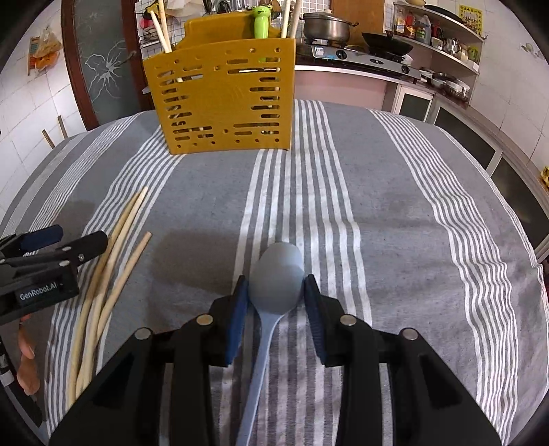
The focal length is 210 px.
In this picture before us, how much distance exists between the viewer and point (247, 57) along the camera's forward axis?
0.147 meters

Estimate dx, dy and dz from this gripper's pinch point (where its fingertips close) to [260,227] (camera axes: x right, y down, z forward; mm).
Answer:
(-12, -35, 30)

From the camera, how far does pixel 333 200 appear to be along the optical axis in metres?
0.175

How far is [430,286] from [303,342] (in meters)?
0.101

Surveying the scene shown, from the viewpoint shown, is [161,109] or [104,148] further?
[104,148]

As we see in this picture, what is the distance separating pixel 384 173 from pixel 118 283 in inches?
10.47

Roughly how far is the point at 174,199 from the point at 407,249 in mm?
205

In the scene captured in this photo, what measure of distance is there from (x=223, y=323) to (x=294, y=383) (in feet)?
0.196

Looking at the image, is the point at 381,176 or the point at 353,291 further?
the point at 381,176

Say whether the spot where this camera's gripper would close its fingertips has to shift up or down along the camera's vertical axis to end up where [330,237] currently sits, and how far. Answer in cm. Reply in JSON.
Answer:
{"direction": "up", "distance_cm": 2.8}

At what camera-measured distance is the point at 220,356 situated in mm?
61

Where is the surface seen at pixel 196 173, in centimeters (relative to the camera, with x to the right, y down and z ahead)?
(-8.1, -5.4, 20.4)

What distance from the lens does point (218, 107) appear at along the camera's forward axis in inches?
7.48

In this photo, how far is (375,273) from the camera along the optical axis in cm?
13.2

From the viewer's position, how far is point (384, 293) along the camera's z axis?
123 millimetres

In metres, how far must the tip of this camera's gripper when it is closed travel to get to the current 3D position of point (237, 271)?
0.028

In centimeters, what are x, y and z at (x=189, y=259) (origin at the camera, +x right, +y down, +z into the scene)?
(-6.1, 2.5, 14.1)

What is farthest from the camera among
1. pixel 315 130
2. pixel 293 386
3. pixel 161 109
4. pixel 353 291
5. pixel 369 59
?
pixel 369 59

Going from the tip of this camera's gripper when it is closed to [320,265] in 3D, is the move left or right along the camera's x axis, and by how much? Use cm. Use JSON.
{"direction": "right", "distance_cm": 2.9}

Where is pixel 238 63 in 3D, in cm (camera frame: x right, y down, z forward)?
(-3.4, -15.0, 15.2)

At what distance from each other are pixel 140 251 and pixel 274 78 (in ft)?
0.636

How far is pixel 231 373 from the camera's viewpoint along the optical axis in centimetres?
9.5

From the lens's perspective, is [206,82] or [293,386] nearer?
[293,386]

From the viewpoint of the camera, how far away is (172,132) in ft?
0.687

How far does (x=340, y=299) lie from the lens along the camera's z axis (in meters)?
0.123

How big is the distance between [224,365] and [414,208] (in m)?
0.196

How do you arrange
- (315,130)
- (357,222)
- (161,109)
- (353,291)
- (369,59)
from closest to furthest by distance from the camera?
(353,291) → (357,222) → (161,109) → (315,130) → (369,59)
